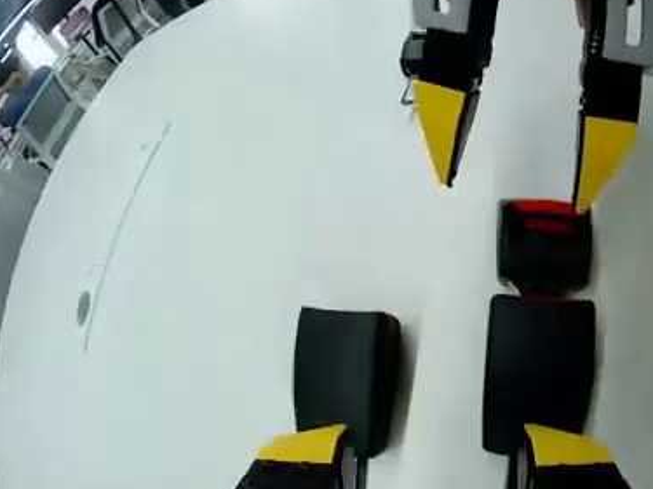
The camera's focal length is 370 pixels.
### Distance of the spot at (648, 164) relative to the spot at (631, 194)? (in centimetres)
2.9 centimetres

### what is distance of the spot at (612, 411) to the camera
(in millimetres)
126 millimetres

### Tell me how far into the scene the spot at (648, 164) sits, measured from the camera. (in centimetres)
16.1 centimetres

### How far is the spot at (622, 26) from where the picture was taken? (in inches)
3.2 inches

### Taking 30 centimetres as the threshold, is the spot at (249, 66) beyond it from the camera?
Yep

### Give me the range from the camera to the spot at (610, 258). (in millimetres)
155 millimetres

